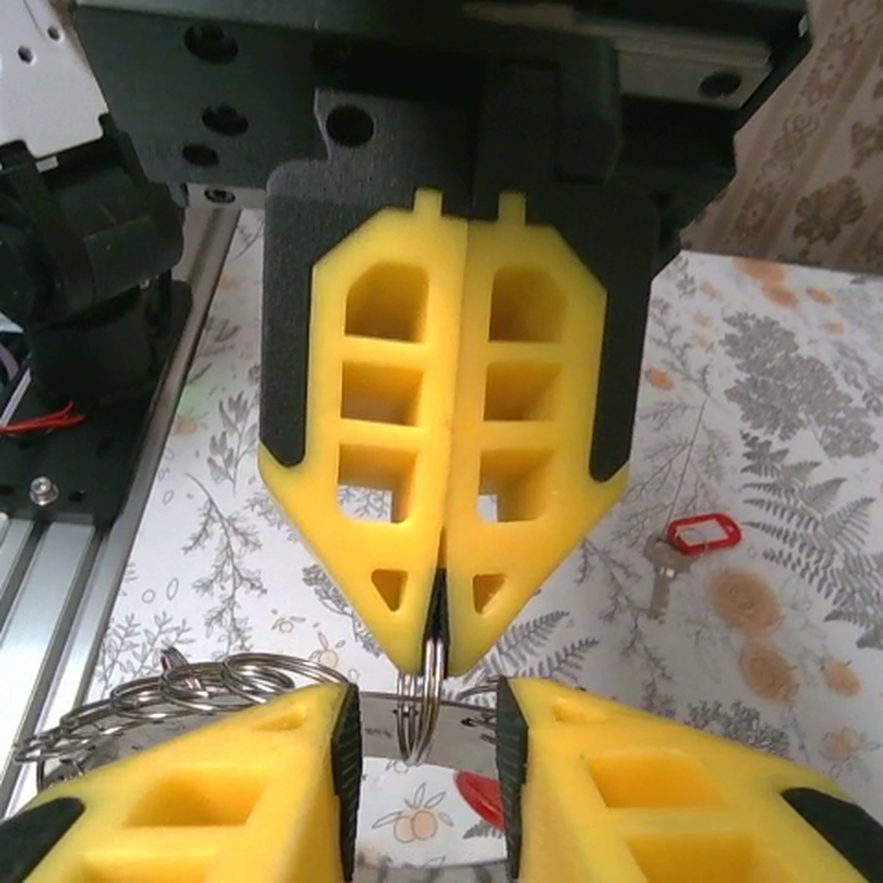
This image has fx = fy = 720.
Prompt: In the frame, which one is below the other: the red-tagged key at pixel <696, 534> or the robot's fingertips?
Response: the robot's fingertips

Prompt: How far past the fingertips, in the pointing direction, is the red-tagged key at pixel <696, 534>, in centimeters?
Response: approximately 27.7 cm

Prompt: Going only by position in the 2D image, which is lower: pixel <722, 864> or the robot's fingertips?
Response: pixel <722, 864>

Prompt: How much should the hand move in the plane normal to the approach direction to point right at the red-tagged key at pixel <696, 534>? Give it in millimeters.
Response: right: 158 mm; down: 150 mm

